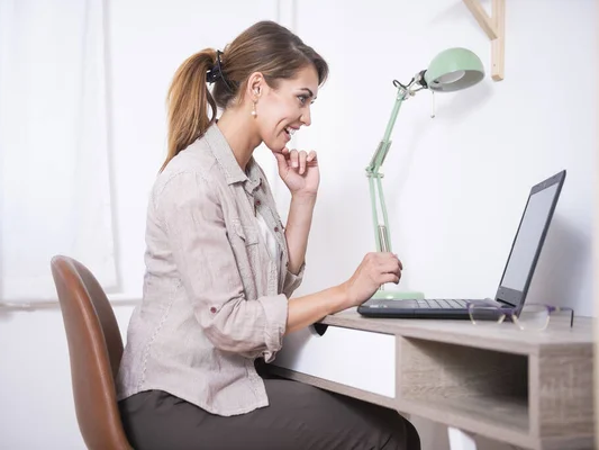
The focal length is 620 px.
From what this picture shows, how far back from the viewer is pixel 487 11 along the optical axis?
1606mm

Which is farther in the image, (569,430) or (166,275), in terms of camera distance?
(166,275)

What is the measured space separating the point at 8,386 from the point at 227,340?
1029 millimetres

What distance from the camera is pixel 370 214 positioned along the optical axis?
2.04 m

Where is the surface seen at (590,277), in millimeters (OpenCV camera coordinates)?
(607, 109, 1301)

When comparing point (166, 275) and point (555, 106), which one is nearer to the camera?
point (166, 275)

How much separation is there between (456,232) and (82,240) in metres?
1.06

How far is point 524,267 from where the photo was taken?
1.15 meters

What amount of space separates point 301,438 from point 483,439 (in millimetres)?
718

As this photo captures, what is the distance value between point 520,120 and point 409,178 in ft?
1.46

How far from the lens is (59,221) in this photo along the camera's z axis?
1.76 meters

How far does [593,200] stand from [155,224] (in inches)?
35.2

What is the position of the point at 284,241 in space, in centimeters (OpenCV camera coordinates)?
(-3, 4, 136)

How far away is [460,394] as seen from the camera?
97cm

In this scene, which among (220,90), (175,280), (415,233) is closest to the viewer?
(175,280)

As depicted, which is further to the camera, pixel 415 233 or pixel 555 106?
pixel 415 233

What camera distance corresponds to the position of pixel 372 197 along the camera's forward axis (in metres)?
1.58

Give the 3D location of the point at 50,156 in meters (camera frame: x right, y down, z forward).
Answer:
(-0.71, -0.19, 1.76)

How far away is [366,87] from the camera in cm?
206

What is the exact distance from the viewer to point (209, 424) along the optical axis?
40.6 inches

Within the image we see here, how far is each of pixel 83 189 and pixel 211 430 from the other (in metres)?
1.01

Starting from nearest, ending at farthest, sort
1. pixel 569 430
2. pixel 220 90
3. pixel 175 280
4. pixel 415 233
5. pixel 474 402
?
1. pixel 569 430
2. pixel 474 402
3. pixel 175 280
4. pixel 220 90
5. pixel 415 233

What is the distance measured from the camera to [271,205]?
1.42m
